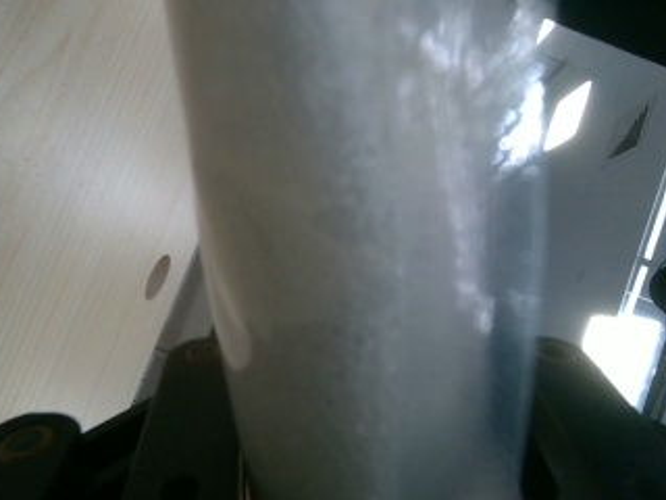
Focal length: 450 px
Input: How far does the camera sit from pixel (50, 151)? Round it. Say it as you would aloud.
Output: Twenty-three centimetres.
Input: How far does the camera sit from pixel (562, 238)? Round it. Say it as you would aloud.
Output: Three hundred forty-one centimetres.
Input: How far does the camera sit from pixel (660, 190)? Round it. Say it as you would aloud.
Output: Three hundred two centimetres.
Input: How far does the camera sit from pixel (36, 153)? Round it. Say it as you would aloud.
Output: Twenty-two centimetres.
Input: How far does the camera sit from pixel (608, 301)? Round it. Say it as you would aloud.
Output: Three hundred nine centimetres.
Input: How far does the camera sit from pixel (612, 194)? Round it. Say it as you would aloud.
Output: Three hundred twenty-four centimetres.
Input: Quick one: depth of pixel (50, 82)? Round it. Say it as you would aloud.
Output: Twenty-one centimetres.
